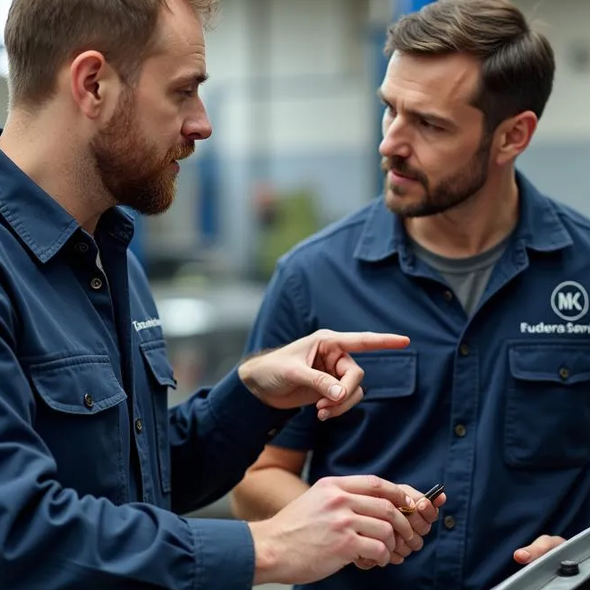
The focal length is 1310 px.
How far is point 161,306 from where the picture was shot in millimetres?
7437

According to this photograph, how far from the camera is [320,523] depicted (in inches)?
65.8

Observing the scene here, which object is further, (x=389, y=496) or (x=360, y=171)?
(x=360, y=171)

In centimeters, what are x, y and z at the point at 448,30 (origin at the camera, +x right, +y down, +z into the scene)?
(28, -49, 246)

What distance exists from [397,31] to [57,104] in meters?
0.92

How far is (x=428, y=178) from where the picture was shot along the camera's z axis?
7.95ft

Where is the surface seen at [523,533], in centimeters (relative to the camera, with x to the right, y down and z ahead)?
(41, 42, 232)

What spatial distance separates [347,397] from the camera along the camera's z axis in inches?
80.7

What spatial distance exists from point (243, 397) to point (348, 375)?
0.21 m

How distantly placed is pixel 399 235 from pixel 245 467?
57cm

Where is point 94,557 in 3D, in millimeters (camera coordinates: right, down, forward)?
(-241, 315, 1555)

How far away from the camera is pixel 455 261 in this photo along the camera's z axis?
248 cm

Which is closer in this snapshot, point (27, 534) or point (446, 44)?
point (27, 534)

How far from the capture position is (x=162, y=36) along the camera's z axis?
1821 millimetres

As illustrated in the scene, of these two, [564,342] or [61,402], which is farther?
[564,342]

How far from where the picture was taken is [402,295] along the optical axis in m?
2.46

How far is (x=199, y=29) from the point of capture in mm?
1906

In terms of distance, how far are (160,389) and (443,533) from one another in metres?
0.60

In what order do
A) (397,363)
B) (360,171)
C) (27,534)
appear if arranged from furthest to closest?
(360,171) > (397,363) > (27,534)

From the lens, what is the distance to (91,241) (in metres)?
1.87

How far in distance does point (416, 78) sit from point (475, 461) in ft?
2.37

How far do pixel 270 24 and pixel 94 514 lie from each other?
57.1 ft

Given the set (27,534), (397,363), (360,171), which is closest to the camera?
(27,534)
